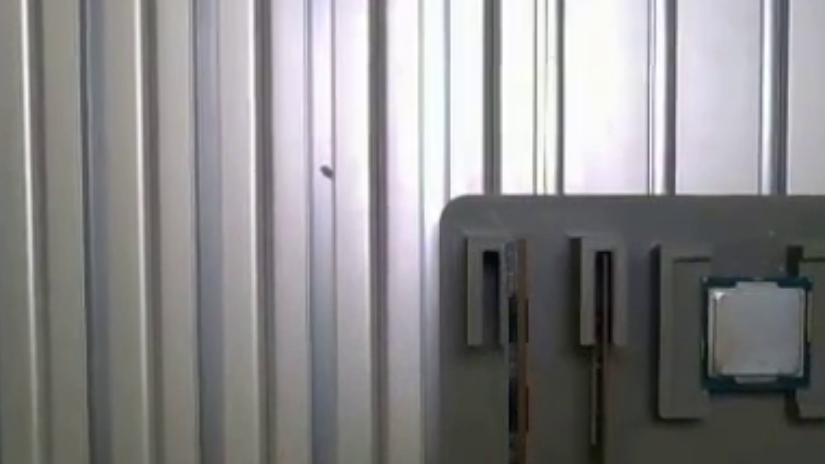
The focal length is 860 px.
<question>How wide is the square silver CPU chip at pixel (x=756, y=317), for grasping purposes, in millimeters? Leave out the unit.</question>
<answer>33</answer>
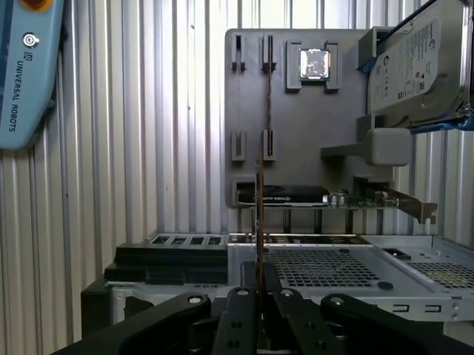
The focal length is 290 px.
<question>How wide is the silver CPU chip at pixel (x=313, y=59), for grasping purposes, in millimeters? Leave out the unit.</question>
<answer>34</answer>
